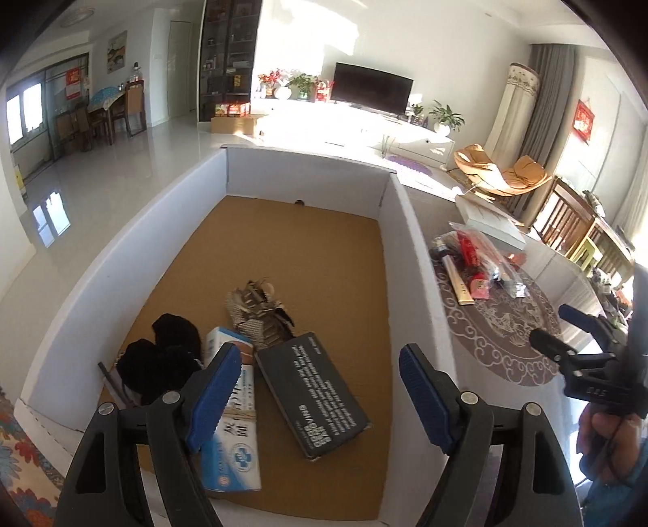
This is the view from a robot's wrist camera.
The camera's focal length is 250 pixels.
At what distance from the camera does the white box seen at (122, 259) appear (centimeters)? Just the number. 21.1
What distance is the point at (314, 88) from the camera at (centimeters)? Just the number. 231.0
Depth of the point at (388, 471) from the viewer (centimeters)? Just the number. 18.2
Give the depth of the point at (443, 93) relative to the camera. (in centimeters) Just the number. 206.1
